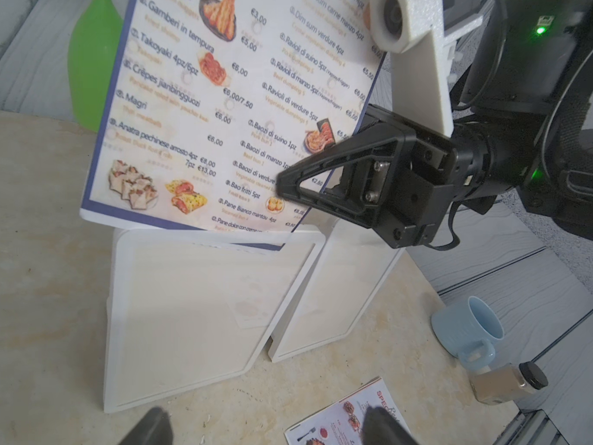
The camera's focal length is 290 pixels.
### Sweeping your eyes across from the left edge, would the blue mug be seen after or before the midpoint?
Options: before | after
after

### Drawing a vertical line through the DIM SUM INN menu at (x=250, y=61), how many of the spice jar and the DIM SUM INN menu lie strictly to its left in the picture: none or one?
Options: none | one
none

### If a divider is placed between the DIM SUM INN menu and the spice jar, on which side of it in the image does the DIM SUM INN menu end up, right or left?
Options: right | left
left

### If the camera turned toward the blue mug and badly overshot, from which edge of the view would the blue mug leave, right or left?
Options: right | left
left

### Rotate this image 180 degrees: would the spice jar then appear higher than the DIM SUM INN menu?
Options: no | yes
yes

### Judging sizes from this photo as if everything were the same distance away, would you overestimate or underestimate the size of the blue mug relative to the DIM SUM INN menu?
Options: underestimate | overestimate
underestimate

